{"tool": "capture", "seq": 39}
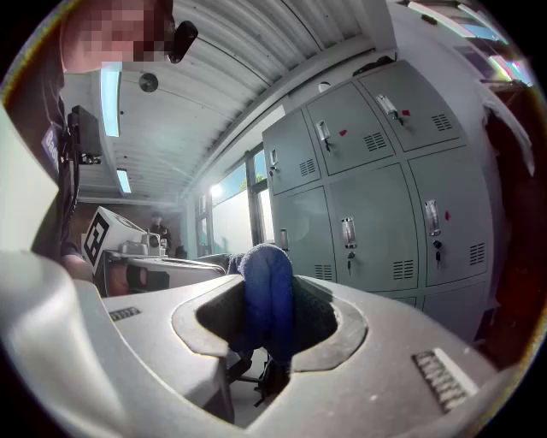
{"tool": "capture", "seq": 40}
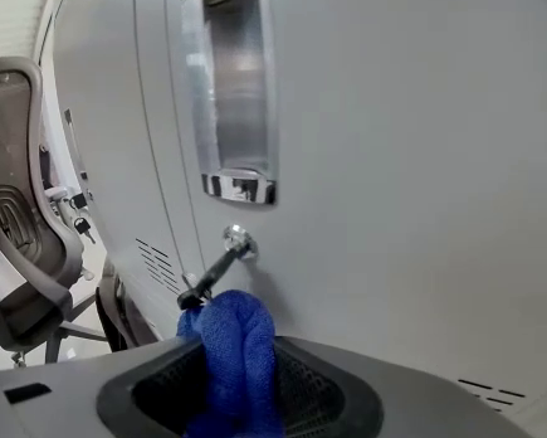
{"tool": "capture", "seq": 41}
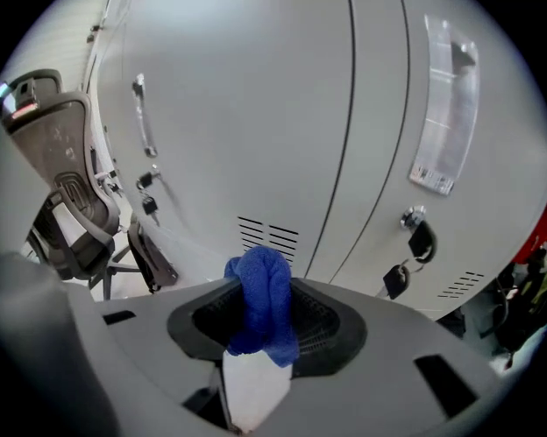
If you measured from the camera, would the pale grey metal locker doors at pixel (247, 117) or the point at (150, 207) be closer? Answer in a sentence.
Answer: The nearer one is the pale grey metal locker doors at pixel (247, 117).
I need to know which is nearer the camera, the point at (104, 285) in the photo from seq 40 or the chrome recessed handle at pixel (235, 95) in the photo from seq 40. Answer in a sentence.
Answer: I'd say the chrome recessed handle at pixel (235, 95) in the photo from seq 40.
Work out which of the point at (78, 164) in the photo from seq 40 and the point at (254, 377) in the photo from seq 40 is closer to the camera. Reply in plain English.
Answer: Looks like the point at (254, 377) in the photo from seq 40.
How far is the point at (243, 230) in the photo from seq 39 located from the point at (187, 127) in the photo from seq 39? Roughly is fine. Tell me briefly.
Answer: Best guess: 6 feet.
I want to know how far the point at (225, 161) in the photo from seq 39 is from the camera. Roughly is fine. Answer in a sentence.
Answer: The camera is 7 feet from the point at (225, 161) in the photo from seq 39.
